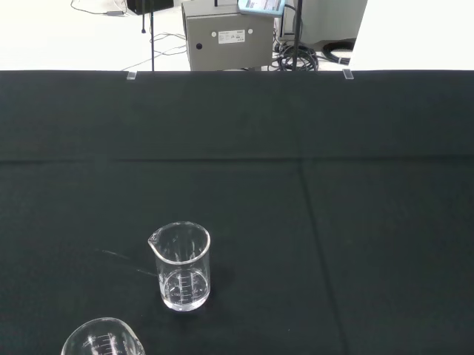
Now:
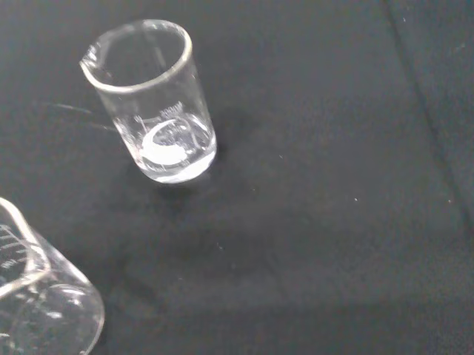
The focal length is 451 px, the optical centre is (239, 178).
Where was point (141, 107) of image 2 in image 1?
[179, 269]
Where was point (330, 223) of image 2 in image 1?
[275, 343]
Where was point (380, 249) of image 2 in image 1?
out of view
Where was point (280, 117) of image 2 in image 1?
[247, 274]
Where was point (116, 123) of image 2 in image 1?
[160, 275]
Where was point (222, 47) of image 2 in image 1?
[212, 222]
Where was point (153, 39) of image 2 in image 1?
[186, 230]
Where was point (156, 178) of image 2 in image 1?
[173, 307]
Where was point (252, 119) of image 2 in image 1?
[231, 273]
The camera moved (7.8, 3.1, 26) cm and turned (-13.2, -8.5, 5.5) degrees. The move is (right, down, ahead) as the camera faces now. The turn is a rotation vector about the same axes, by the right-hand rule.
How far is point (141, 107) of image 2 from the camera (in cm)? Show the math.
Same point in image 1: (179, 269)
Lens distortion: small
With the camera's turn undone = (179, 269) rotated by (13.2, 8.5, -5.5) degrees = (251, 166)
Parallax in x = 251 - 141 = 110 px
Pixels from centre = 251 - 239 = 12 px
Depth = (focal length * move right - pixels from centre * move ahead) / parallax = (451 * 7.8 - 12 * 26) / 110 = (3517.8 - 312) / 110 = 3205.8 / 110 = 29.1 cm
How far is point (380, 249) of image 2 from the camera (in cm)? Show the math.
Same point in image 1: out of view, so can't triangulate
Depth by eye ~ 28.6 cm
